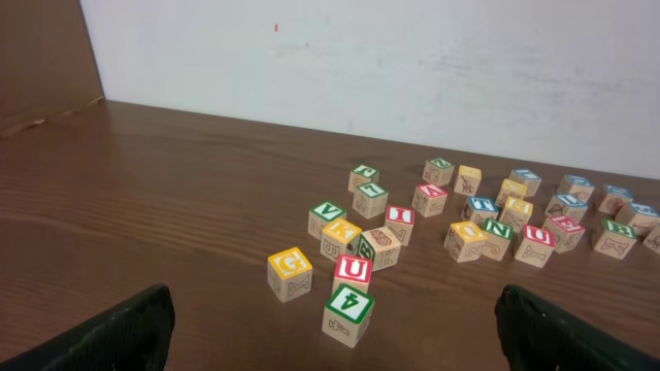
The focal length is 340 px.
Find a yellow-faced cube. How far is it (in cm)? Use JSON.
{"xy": [466, 238], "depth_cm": 34.2}
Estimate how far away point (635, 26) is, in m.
0.48
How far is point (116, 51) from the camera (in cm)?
61.4
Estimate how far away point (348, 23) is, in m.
0.53
